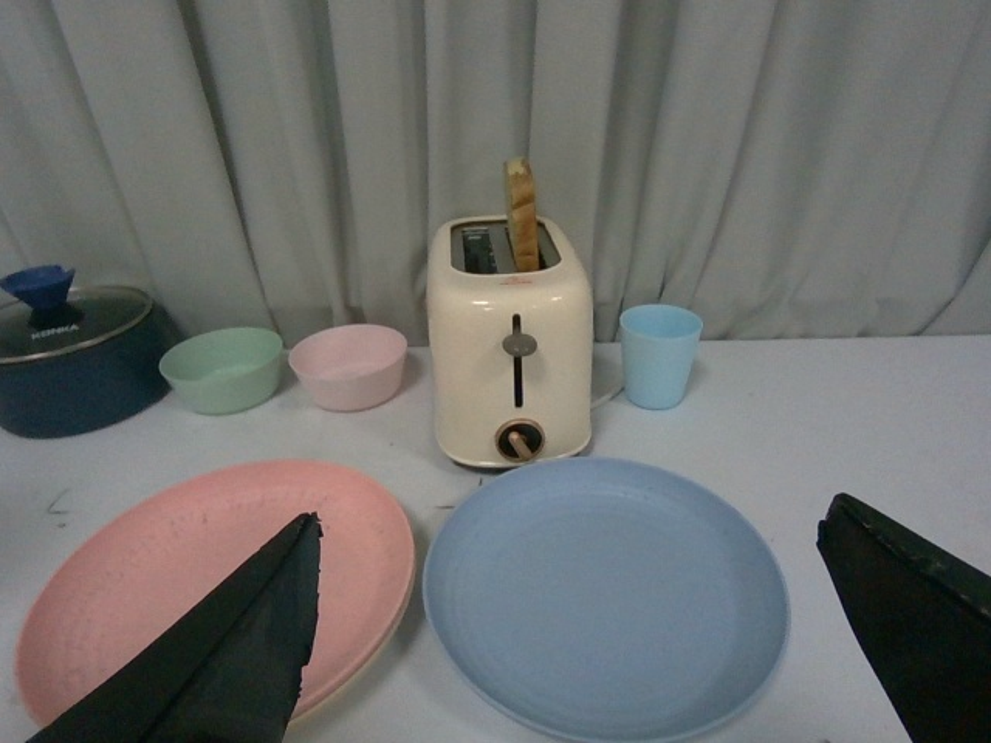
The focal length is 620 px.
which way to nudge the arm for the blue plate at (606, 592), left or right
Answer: right
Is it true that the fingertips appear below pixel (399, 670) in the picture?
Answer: No.
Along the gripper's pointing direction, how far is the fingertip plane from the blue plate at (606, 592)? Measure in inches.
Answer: About 8.0 inches, forward only.
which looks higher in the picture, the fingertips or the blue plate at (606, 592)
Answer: In the picture, the fingertips appear higher than the blue plate at (606, 592).
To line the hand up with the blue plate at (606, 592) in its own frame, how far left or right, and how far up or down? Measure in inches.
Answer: The gripper should go 2.5 inches right and 10.0 inches down.
